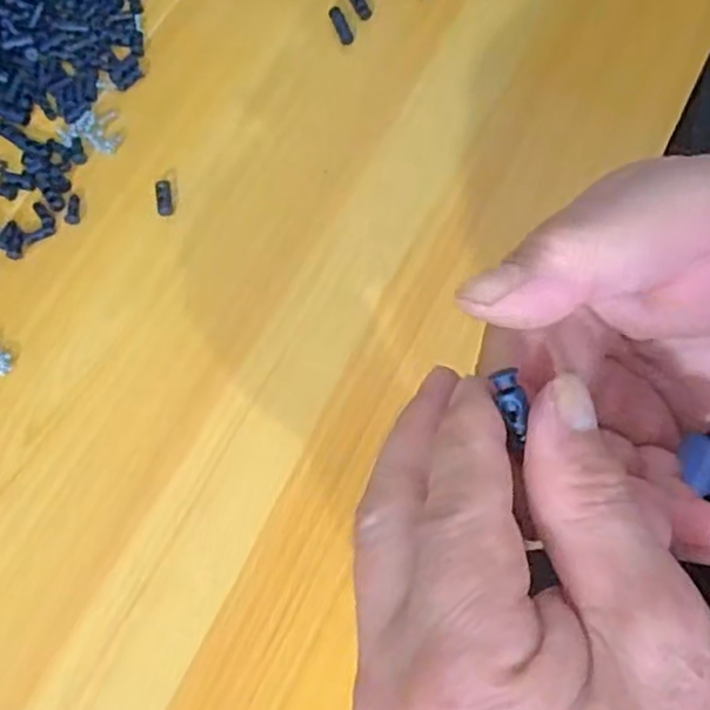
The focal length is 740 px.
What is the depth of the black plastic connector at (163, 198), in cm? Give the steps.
Opposite edges: (162, 179), (166, 216)
Physical size: about 2.0 cm
Apparent size = sqrt((166 - 162)^2 + (216 - 179)^2) = 37 px
Depth = focal length * physical size / apparent size = 740 * 2.0 / 37 = 40.0 cm
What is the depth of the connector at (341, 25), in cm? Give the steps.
Opposite edges: (332, 6), (350, 45)
Physical size: about 2.5 cm
Apparent size = sqrt((350 - 332)^2 + (45 - 6)^2) = 43 px
Depth = focal length * physical size / apparent size = 740 * 2.5 / 43 = 43.0 cm
